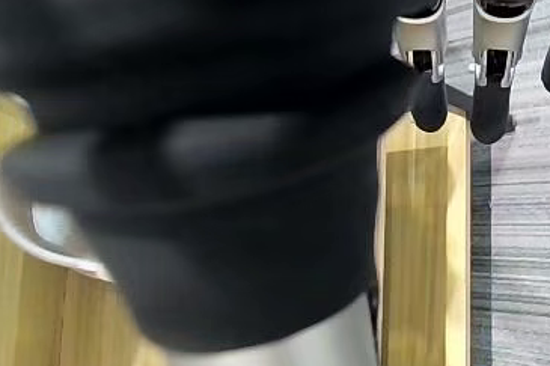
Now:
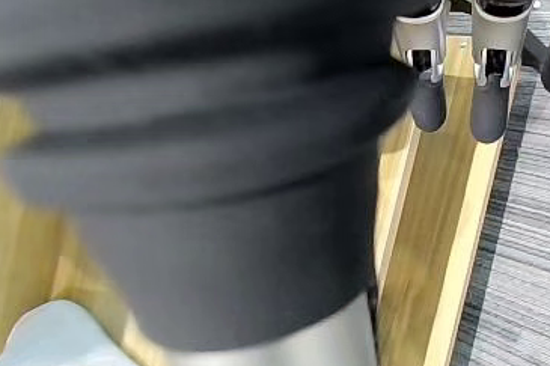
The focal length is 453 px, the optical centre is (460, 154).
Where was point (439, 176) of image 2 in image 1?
[419, 248]
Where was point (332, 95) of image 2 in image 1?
on the gripper
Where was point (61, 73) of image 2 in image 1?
on the gripper
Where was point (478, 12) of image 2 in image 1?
on the gripper
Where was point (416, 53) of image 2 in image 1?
on the gripper
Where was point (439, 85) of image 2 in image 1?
on the gripper
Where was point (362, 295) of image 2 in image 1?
on the gripper
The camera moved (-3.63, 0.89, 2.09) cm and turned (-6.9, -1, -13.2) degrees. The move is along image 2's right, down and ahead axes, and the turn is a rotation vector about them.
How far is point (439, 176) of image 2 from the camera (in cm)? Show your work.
Match in image 1: (419, 248)
Lens distortion: small
Without the rotation = (419, 248) rotated by (6.9, 1, 13.2) degrees = (414, 182)
Disparity in x = 414 - 439 = -25 px
Pixels from centre = 414 - 460 = -46 px
Depth = (focal length * move right - pixels from centre * move ahead) / disparity = (453 * (-3.63) - (-46) * 2.09) / (-25) = (-1644.39 - (-96.14)) / (-25) = -1548.25 / (-25) = 61.9 cm
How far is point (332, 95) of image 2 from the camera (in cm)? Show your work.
Match in image 1: it moves with the camera, so can't triangulate
Depth by eye ~ 5.2 cm
